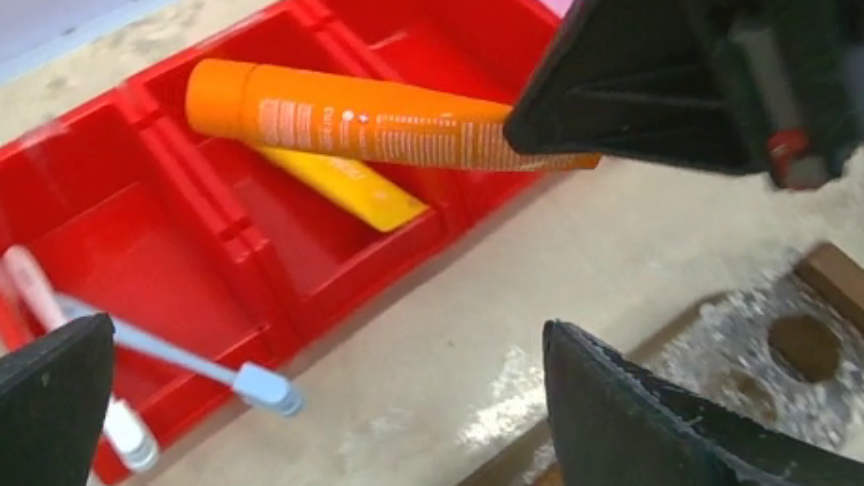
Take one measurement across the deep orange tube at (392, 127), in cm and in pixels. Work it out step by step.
True size: about 2.6 cm
Opposite edges: (388, 160), (398, 83)
Apparent size = sqrt((398 - 388)^2 + (160 - 83)^2) = 78 px
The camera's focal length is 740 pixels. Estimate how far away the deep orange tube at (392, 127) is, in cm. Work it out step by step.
Distance from the camera = focal length * true size / apparent size = 740 * 2.6 / 78 = 24.7 cm
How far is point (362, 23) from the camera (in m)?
0.511
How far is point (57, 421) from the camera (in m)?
0.120
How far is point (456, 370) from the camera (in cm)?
42.0
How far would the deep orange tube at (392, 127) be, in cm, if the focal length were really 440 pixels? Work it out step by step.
Distance from the camera = focal length * true size / apparent size = 440 * 2.6 / 78 = 14.7 cm
